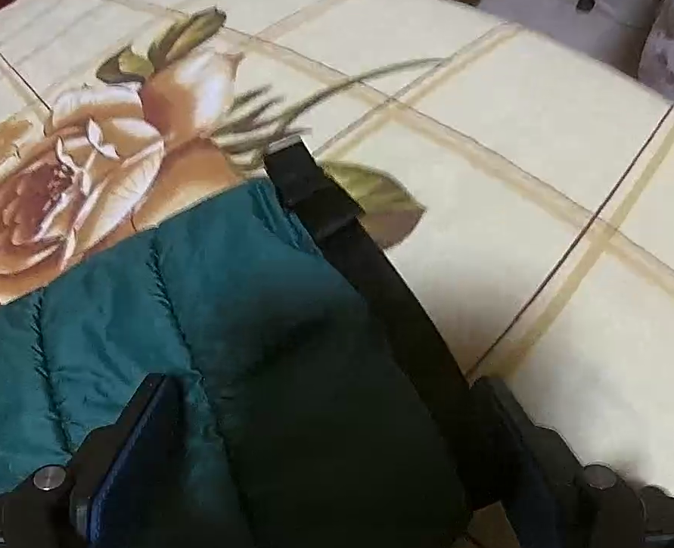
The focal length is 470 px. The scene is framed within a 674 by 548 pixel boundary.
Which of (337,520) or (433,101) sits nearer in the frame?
(337,520)

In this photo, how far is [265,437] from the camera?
0.101 meters

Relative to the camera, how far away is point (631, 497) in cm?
6.3

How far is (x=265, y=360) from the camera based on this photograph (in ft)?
0.362

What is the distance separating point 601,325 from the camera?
128mm

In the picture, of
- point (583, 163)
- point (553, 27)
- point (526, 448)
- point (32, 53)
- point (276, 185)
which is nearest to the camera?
point (526, 448)

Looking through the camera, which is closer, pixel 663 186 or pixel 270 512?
pixel 270 512

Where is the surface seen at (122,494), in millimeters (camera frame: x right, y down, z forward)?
(-39, 41, 73)

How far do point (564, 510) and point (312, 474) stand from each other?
0.053 metres

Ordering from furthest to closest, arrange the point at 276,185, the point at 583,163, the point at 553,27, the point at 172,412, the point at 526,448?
the point at 553,27
the point at 583,163
the point at 276,185
the point at 172,412
the point at 526,448

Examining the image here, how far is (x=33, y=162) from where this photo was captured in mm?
207

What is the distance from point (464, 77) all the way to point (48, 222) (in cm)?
20.1

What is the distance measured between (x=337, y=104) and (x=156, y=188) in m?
0.085

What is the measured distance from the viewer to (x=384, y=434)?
9.8cm

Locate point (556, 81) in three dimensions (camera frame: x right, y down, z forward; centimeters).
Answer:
(10.3, -8.8, 18.7)

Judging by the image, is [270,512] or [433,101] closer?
[270,512]

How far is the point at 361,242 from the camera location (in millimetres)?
123

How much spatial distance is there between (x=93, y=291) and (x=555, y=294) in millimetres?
142

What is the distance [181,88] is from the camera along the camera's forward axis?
21.7cm

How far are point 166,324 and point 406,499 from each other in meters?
0.075

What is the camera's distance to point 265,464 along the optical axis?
0.098m

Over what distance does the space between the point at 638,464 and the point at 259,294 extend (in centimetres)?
11.7

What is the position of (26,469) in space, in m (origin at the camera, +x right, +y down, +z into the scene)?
(-0.087, 0.057, 0.103)
